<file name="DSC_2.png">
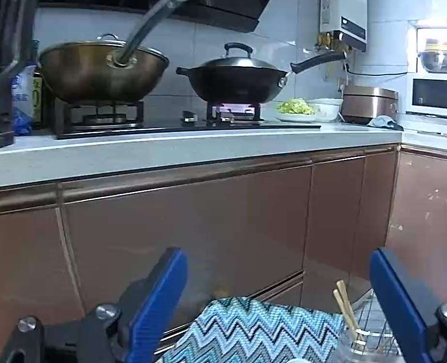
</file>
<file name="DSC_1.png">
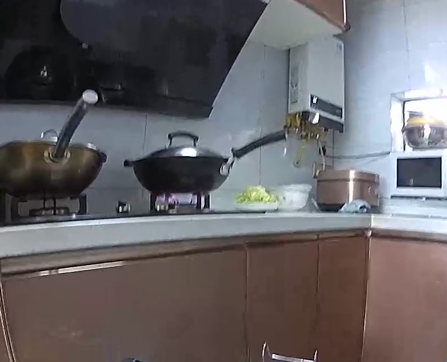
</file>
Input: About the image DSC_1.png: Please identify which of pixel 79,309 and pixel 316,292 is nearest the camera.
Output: pixel 79,309
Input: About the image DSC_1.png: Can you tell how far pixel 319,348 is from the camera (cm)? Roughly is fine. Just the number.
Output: 100
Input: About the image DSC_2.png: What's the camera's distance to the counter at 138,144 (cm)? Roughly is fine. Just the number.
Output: 44
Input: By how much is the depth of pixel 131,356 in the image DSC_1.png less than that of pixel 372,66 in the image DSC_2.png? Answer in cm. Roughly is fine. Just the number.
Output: 96
